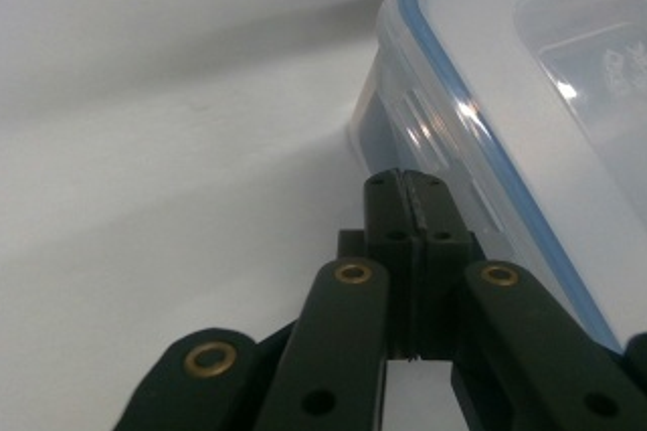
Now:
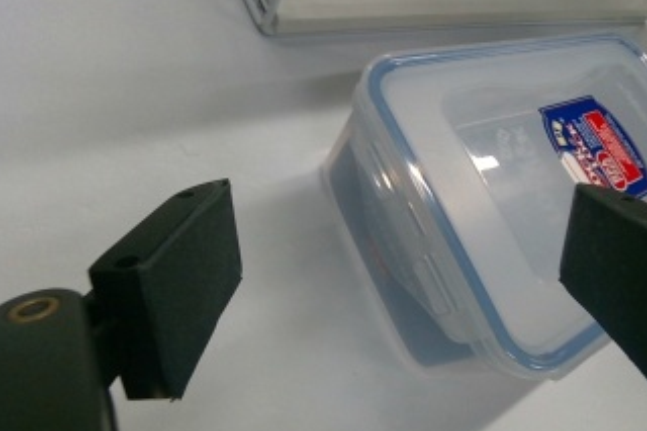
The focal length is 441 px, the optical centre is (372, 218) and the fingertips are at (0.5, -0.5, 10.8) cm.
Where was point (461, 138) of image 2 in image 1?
[547, 67]
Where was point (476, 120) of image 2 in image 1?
[568, 38]
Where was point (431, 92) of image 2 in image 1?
[497, 0]
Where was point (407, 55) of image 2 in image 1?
out of view
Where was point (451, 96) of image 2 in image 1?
[529, 4]
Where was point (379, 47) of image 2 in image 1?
out of view
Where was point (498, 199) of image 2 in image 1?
[609, 158]
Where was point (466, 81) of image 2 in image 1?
out of view
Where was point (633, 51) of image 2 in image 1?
out of view
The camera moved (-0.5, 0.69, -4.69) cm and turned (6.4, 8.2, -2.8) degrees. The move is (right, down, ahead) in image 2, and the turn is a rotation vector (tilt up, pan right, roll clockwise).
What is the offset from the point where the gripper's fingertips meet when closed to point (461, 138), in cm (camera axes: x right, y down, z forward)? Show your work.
Match in image 1: (547, 67)
Lens distortion: small
Corrected for the turn = (547, 67) rotated by (-6.4, -8.2, 2.8) degrees = (479, 132)
Shift in x = 479 - 461 = 18 px
Pixels from centre = 479 - 372 = 107 px
Depth = (focal length * move right - pixels from centre * move ahead) / shift = (441 * (-0.5) - 107 * (-4.69)) / 18 = (-220.5 - (-501.83)) / 18 = 281.33 / 18 = 15.6 cm
Right of the camera = (x - centre x) * depth / focal length = (461 - 372) * 15.6 / 441 = 3.1 cm
Down from the camera = (y - centre y) * depth / focal length = (138 - 218) * 15.6 / 441 = -2.8 cm
Offset = (right, down, depth) - fingertips = (3.1, -2.8, 15.6) - (0.5, -0.5, 10.8) = (2.6, -2.3, 4.8) cm
Between the fingers? no
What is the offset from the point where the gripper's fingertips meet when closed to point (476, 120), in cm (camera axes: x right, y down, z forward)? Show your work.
Match in image 1: (568, 38)
Lens distortion: small
Corrected for the turn = (568, 38) rotated by (-6.4, -8.2, 2.8) degrees = (498, 108)
Shift in x = 498 - 476 = 22 px
Pixels from centre = 498 - 372 = 126 px
Depth = (focal length * move right - pixels from centre * move ahead) / shift = (441 * (-0.5) - 126 * (-4.69)) / 22 = (-220.5 - (-590.94)) / 22 = 370.44 / 22 = 16.8 cm
Right of the camera = (x - centre x) * depth / focal length = (476 - 372) * 16.8 / 441 = 4.0 cm
Down from the camera = (y - centre y) * depth / focal length = (120 - 218) * 16.8 / 441 = -3.7 cm
Offset = (right, down, depth) - fingertips = (4.0, -3.7, 16.8) - (0.5, -0.5, 10.8) = (3.5, -3.2, 6.0) cm
Between the fingers? no
